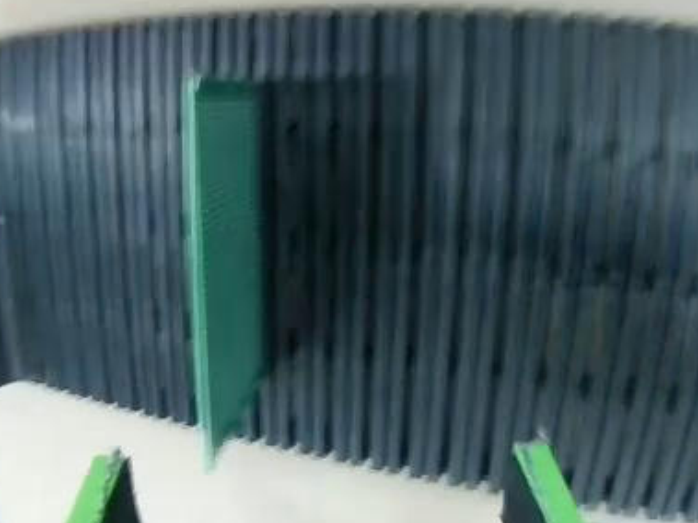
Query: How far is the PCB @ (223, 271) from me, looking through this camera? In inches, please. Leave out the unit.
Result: 8.4
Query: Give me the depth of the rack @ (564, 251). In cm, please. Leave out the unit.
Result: 21.4
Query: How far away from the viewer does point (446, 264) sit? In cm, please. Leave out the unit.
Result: 22.9
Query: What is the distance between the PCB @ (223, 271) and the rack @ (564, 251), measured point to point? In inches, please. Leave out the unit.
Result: 4.4
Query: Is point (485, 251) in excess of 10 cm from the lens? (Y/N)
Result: Y.
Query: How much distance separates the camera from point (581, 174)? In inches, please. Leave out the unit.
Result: 8.2
